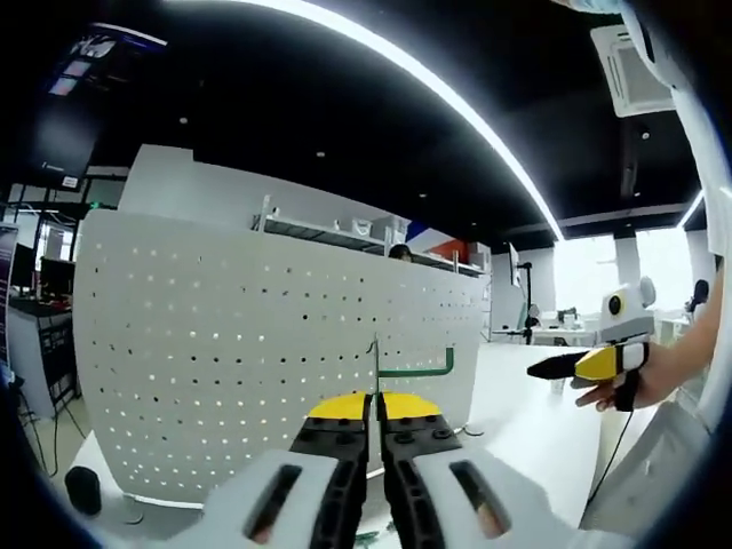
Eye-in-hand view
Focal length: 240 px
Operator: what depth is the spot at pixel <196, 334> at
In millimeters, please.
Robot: 194 millimeters
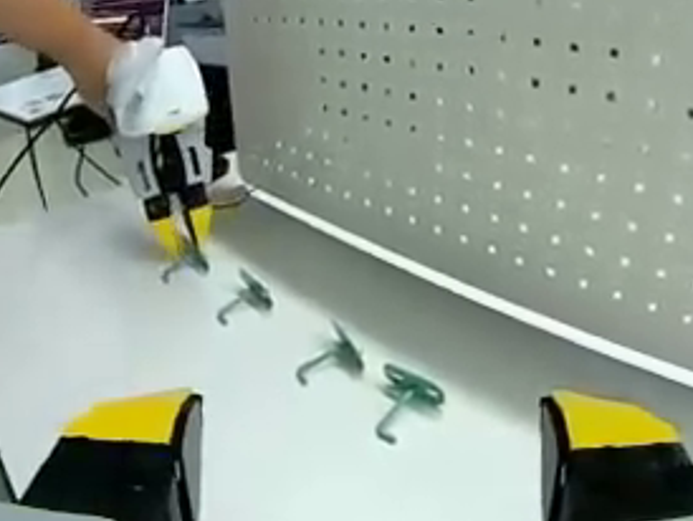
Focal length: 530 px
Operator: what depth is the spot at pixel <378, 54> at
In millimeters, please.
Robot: 390 millimeters
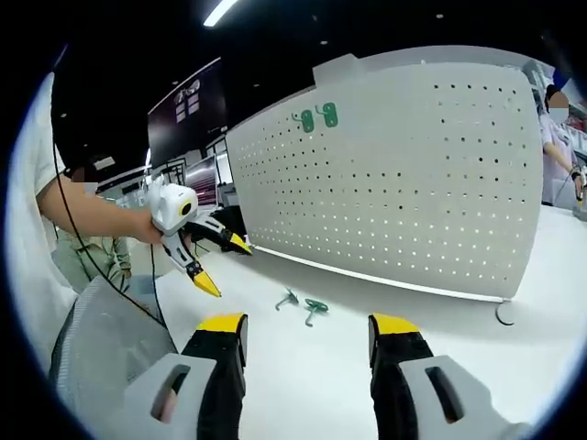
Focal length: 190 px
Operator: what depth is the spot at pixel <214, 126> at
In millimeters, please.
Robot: 613 millimeters
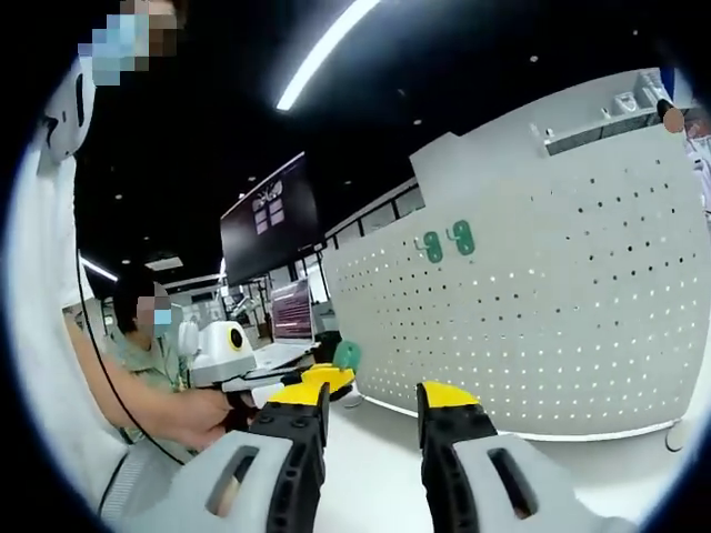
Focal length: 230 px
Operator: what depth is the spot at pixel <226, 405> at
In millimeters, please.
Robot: 175 millimeters
